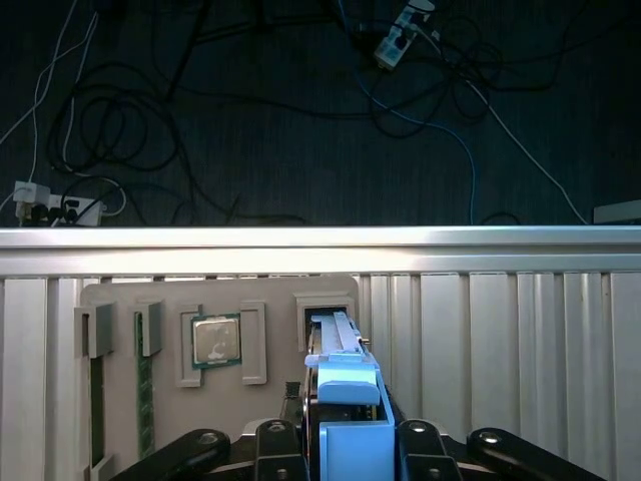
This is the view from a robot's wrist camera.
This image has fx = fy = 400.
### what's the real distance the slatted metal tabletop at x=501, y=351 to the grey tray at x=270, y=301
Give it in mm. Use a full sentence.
The distance separating the slatted metal tabletop at x=501, y=351 and the grey tray at x=270, y=301 is roughly 187 millimeters.

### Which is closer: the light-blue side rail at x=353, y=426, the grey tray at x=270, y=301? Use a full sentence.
Of the grey tray at x=270, y=301 and the light-blue side rail at x=353, y=426, the one nearer the lens is the light-blue side rail.

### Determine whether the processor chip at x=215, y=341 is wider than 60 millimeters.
No.

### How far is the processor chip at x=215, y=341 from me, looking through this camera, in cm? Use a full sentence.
The camera is separated from the processor chip at x=215, y=341 by 28.6 centimeters.

